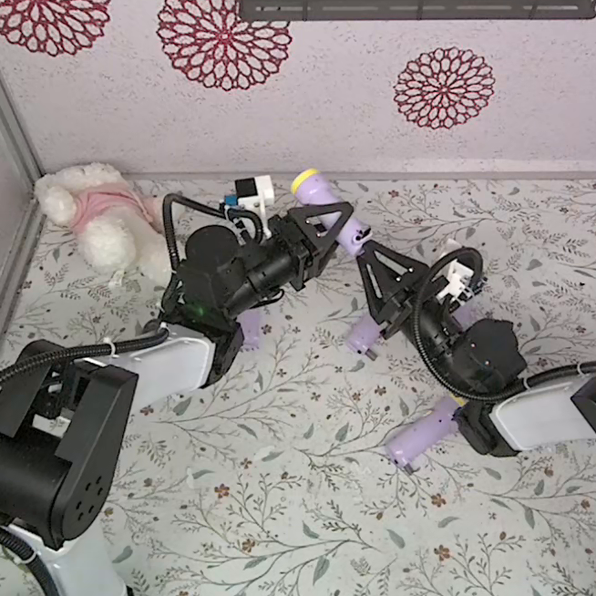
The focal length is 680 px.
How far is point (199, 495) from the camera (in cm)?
87.2
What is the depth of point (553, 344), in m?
1.023
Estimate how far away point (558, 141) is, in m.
1.229
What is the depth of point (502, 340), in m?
0.707
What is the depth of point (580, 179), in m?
1.234
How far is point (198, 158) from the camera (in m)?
1.249
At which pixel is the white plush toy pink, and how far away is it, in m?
(121, 228), 0.933 m
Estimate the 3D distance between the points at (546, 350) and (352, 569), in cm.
42.4
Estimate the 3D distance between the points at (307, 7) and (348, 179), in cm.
40.5
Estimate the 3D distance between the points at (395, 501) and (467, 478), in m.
0.099
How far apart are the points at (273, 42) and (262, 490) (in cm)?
66.6
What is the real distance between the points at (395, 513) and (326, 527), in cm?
8.9
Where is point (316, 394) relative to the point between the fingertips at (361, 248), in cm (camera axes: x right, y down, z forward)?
-5.7, 20.9, 13.9
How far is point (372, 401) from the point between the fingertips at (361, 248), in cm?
25.9
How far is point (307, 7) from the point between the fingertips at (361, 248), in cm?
32.9
